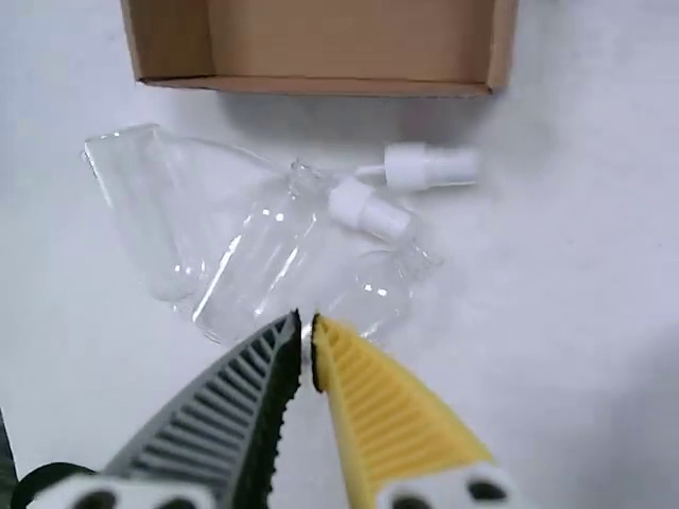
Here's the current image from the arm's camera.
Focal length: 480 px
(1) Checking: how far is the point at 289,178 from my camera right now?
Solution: The point at 289,178 appears at a camera distance of 25.7 centimetres.
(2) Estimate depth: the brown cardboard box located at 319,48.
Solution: In camera coordinates, the brown cardboard box located at 319,48 has a depth of 22.9 centimetres.
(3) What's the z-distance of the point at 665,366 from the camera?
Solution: The estimated depth of the point at 665,366 from the camera is 21.6 centimetres.
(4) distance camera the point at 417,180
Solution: Relative to the camera, the point at 417,180 sits at a depth of 22.0 centimetres.
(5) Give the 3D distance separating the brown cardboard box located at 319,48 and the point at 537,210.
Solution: The brown cardboard box located at 319,48 and the point at 537,210 sit about 12.7 centimetres from each other.
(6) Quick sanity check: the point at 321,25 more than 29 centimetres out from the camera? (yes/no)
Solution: no
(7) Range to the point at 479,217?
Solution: The range from the camera to the point at 479,217 is 22.7 centimetres.
